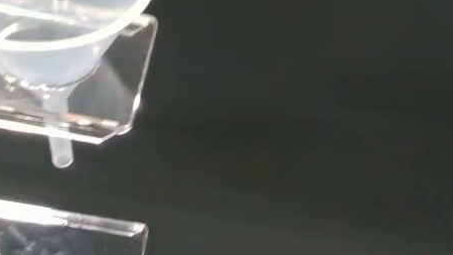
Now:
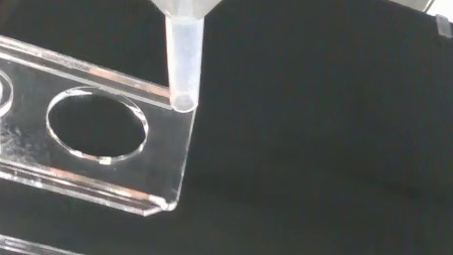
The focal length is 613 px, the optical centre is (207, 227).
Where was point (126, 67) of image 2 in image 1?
hidden
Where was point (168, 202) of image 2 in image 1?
[122, 125]
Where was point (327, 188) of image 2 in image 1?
[352, 124]
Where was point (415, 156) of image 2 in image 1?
[451, 80]
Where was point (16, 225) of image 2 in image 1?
[24, 192]
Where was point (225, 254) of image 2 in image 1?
[243, 201]
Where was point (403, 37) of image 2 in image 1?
out of view
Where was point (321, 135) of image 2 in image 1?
[343, 69]
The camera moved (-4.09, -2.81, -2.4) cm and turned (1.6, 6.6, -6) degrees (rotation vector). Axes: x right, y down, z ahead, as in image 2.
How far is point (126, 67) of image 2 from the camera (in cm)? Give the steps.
Match in image 1: hidden, so can't triangulate
Depth ≈ 59.5 cm
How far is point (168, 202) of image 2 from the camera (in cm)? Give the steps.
Match in image 1: (122, 125)
Lens distortion: small
With the camera's turn undone = (122, 125) rotated by (-1.6, -6.6, 6) degrees = (60, 128)
Disparity in x = 60 - 168 = -108 px
Pixels from centre = 60 - 207 = -147 px
Depth = (focal length × move right - pixels from centre × move ahead) / disparity = (613 × (-4.09) - (-147) × (-2.4)) / (-108) = (-2507.17 - 352.8) / (-108) = -2859.97 / (-108) = 26.5 cm
